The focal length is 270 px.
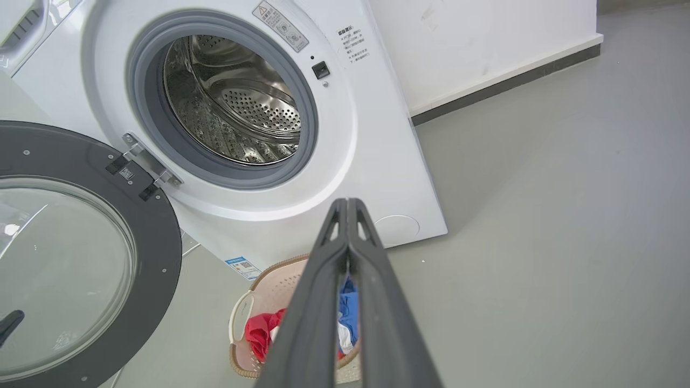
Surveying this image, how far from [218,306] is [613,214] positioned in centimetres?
108.1

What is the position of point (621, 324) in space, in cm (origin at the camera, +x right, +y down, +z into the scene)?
(45.6, 21.6, 40.3)

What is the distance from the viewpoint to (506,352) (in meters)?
0.454

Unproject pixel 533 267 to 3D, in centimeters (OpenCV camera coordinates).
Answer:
(39.0, 15.4, 53.0)

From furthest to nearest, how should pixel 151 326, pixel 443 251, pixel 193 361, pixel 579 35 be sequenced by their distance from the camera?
pixel 579 35
pixel 193 361
pixel 443 251
pixel 151 326

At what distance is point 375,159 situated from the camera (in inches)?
19.88

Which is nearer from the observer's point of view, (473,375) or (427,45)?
(473,375)

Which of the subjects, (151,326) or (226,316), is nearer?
(151,326)

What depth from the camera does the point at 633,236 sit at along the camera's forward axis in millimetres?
481

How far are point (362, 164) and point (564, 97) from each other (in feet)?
2.576

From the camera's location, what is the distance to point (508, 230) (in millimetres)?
612

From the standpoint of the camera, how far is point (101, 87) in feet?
1.520

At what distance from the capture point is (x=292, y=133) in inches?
35.84

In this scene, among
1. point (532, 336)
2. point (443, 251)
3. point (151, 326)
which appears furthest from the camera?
point (443, 251)

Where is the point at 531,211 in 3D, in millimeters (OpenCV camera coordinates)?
(449, 46, 617)

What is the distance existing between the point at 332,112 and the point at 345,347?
423 millimetres

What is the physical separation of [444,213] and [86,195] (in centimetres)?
78.0

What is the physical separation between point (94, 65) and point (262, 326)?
571 mm

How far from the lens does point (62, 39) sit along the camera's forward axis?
0.394m

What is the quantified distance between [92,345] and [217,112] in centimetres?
68.0

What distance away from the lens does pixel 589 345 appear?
16.01 inches

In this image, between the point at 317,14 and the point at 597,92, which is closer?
the point at 317,14

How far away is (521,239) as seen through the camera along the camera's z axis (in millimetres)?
582
